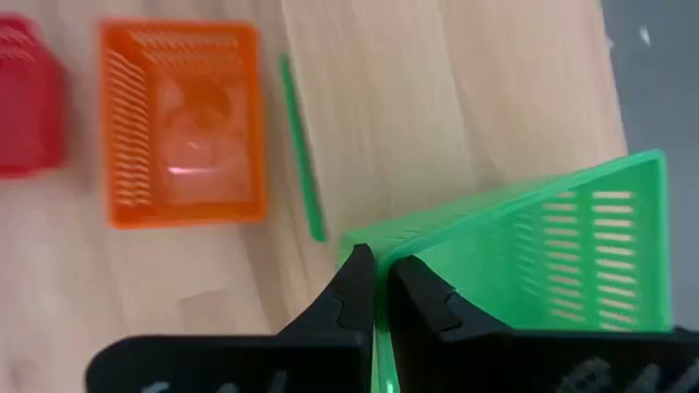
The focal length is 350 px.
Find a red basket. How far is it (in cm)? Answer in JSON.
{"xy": [30, 69], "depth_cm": 28.7}
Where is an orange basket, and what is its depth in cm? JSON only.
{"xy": [180, 88], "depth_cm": 31.4}
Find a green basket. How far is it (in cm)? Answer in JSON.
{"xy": [547, 247], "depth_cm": 19.6}
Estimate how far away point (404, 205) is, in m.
0.200
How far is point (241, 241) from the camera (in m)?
0.326
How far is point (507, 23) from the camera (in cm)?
21.0
